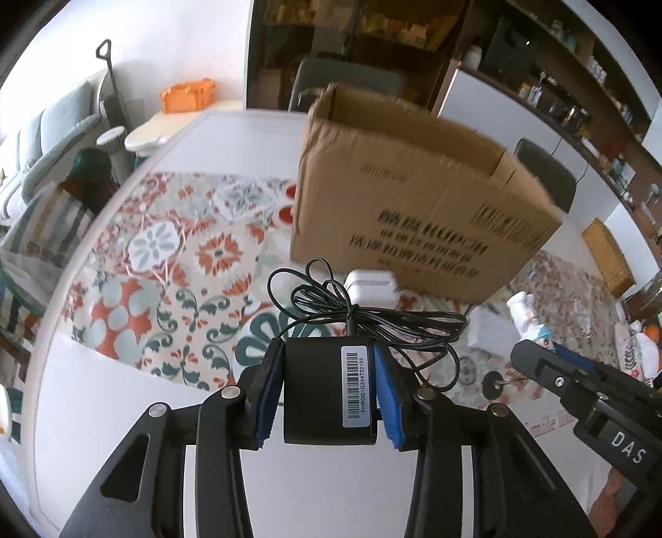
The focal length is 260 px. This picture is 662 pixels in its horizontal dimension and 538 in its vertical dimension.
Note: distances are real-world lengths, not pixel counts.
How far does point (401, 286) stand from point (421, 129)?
7.25 inches

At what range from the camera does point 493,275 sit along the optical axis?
0.219 m

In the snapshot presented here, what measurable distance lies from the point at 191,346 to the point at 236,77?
153.7 cm

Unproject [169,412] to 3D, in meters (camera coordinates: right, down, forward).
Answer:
(-0.053, 0.044, 0.065)

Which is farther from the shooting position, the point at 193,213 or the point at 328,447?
the point at 193,213

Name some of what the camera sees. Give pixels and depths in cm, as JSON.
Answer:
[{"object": "stiff black adapter", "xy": [329, 391], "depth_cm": 10.1}]

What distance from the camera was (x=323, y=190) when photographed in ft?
0.580

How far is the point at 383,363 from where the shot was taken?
0.323 feet

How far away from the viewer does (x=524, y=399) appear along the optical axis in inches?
8.37

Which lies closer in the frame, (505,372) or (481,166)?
(505,372)

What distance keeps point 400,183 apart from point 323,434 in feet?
0.515

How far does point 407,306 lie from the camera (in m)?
0.257

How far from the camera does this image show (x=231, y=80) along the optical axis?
1050 mm

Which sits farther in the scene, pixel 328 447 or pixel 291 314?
pixel 291 314

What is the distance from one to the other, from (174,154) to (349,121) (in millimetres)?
321

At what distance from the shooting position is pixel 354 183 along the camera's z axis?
0.551 ft

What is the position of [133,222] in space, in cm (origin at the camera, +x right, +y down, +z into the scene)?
(-26.2, -7.9, 26.0)

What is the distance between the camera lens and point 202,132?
409mm
